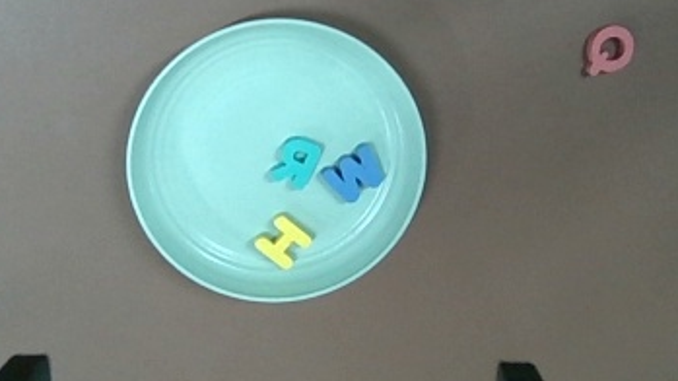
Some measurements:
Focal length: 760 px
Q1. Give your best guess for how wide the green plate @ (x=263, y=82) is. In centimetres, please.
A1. about 19.8 cm

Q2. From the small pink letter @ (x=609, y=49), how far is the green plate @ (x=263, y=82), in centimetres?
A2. about 24.6 cm

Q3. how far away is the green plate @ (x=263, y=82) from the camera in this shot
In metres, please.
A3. about 0.507 m

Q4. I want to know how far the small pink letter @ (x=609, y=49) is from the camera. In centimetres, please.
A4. about 53.4 cm

